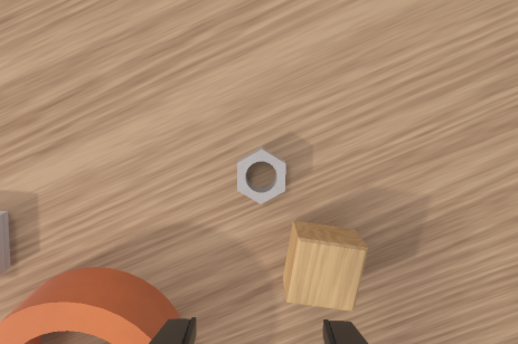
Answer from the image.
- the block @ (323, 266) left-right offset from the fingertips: 1.3 inches right
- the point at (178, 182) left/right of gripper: left
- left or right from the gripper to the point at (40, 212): left
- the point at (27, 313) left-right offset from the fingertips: 4.5 inches left
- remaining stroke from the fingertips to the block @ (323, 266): 5.2 inches
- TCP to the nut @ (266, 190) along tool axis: 6.2 inches
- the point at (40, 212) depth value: 10.6 inches
